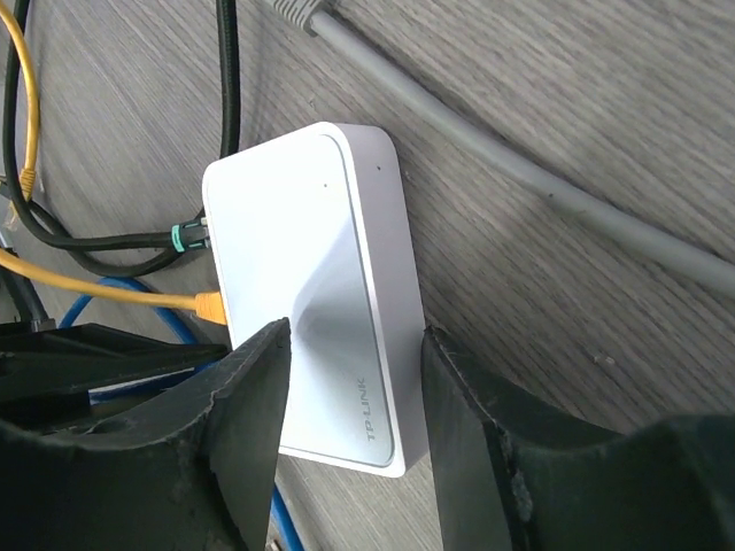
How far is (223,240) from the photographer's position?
16.9 cm

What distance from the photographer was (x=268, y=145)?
0.147 metres

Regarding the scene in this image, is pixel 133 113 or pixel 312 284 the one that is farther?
pixel 133 113

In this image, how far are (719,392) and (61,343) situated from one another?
234 mm

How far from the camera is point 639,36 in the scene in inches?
4.09

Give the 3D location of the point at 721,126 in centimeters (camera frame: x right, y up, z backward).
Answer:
(7.0, 2.9, -9.8)

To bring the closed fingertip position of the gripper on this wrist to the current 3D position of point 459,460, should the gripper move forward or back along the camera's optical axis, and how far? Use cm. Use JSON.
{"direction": "back", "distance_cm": 6.3}

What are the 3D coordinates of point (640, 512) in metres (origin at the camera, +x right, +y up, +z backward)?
(0.021, -0.018, -0.038)

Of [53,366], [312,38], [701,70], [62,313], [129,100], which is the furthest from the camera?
[62,313]

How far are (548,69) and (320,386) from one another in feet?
0.347

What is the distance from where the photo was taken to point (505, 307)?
13.5 cm

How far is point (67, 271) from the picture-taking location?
343 millimetres

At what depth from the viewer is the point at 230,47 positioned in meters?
0.170

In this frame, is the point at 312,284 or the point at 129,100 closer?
the point at 312,284

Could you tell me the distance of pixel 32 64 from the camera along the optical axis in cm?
31.3

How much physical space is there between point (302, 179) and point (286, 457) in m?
0.129

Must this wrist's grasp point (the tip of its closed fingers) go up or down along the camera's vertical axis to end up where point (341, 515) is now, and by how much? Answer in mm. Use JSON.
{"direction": "down", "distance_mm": 79}

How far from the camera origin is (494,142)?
4.76 inches

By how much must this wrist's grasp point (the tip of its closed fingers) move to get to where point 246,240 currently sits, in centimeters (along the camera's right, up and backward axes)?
(-3.4, 2.9, -1.2)

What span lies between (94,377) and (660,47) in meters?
0.206

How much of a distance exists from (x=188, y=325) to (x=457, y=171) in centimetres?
16.8

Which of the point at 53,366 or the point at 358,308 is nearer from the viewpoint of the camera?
the point at 358,308

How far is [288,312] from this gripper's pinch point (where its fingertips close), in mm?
21

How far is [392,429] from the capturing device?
139 millimetres

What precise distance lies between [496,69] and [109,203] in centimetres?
23.7

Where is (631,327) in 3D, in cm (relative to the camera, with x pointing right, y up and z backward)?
(6.1, -1.2, -11.5)

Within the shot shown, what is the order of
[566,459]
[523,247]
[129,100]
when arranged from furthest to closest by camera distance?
1. [129,100]
2. [523,247]
3. [566,459]
